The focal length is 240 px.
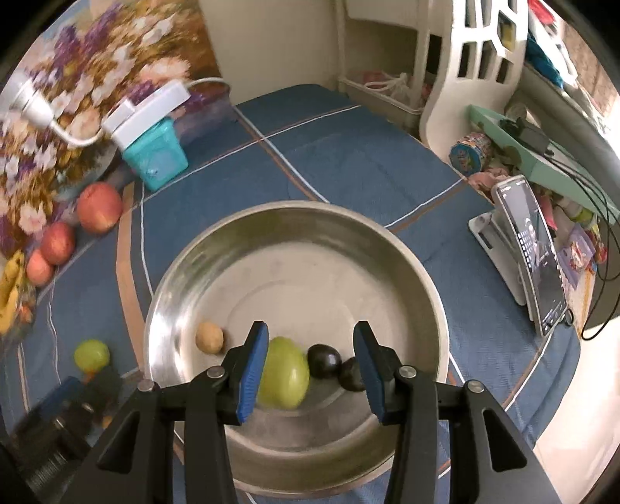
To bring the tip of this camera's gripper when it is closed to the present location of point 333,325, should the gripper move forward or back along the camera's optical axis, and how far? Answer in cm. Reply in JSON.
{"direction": "forward", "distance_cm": 5.7}

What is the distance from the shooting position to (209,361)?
6.93 inches

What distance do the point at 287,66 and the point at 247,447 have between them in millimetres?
592

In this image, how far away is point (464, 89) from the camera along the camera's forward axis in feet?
0.804

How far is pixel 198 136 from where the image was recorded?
12.91 inches

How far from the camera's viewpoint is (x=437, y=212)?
0.749 ft

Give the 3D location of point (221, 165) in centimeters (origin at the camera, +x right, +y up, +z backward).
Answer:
(-11.8, 13.6, -28.6)

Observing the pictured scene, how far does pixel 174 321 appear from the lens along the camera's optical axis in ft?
0.592

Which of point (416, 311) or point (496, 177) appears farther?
point (496, 177)

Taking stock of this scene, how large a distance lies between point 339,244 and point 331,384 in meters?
0.116

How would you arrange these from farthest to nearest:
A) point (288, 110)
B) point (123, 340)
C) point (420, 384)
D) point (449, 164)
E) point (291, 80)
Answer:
point (291, 80) → point (288, 110) → point (449, 164) → point (123, 340) → point (420, 384)

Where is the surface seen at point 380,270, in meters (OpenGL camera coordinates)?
(0.059, -0.003, -0.190)

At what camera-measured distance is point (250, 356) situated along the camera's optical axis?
85mm

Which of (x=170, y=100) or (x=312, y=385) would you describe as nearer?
(x=312, y=385)

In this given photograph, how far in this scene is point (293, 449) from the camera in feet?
0.461

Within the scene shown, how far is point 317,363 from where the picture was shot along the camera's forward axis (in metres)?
0.157

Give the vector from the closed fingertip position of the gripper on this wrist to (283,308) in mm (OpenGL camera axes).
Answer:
(-22, 1, -66)

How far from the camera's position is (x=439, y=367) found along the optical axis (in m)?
0.133

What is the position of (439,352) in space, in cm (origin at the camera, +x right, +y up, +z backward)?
(8.9, -5.9, -13.8)

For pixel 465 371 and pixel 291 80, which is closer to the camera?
pixel 465 371

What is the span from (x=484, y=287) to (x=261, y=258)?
21.8 centimetres

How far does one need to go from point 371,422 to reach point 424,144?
35.7 centimetres

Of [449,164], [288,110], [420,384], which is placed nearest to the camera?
[420,384]

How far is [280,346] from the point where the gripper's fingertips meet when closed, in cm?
2.8

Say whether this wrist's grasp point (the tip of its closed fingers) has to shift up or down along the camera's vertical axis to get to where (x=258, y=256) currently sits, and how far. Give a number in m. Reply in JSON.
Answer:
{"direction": "up", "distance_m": 0.046}

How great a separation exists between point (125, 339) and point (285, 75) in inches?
20.87

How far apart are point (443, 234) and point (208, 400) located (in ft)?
0.791
